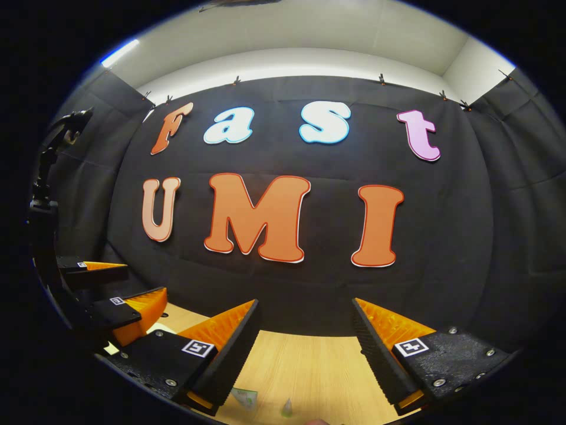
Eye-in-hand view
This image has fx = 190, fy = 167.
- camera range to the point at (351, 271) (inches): 21.5
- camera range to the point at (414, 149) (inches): 21.2
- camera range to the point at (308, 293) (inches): 22.3
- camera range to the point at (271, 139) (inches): 25.1
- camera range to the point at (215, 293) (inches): 24.6
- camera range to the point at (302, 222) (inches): 22.8
